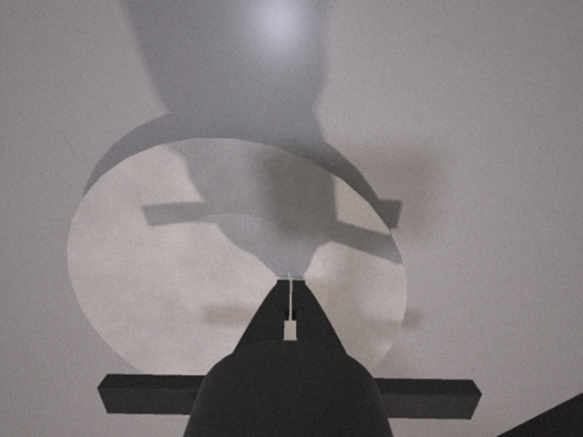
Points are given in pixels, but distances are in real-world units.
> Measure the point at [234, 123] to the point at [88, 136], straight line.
They're about 7.9 cm apart.
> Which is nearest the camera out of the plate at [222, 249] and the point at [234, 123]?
Going with the point at [234, 123].
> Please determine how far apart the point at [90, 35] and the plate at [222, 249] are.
About 12.0 cm, straight-line.
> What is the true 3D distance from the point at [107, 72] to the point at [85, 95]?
It's about 1.7 cm.
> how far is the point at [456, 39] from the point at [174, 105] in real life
~13.0 cm
